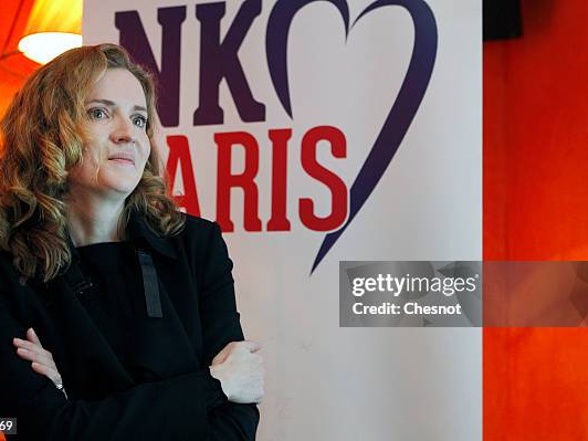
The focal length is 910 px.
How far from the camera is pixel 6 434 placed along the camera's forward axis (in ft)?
5.94

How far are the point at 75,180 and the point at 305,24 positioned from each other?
3.87 ft

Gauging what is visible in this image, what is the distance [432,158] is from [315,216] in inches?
15.7

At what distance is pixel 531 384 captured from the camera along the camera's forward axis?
4.35 metres

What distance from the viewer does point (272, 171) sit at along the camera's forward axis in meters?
2.87

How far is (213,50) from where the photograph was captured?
118 inches

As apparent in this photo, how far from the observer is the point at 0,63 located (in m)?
3.91

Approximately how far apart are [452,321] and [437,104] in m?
0.65

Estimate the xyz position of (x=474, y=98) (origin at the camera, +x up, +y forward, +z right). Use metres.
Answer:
(0.36, 2.71, 0.54)

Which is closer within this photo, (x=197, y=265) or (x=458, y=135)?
(x=197, y=265)

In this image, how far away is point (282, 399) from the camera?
2.80 m

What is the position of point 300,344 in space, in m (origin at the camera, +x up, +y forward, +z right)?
(-0.38, 2.80, 0.02)

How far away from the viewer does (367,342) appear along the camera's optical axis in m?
2.73

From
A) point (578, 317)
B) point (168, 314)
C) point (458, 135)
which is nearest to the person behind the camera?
point (168, 314)

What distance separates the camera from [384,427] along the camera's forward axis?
2.70 meters

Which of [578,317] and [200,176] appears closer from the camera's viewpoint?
[200,176]

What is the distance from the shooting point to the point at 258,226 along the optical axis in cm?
288

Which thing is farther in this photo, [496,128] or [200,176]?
[496,128]

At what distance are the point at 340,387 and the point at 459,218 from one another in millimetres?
623

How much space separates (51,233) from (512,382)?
3.08 m

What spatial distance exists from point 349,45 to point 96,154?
1.14m

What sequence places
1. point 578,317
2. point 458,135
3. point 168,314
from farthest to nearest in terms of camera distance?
point 578,317, point 458,135, point 168,314

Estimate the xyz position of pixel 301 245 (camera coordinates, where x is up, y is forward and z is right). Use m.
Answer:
(-0.08, 2.83, 0.02)
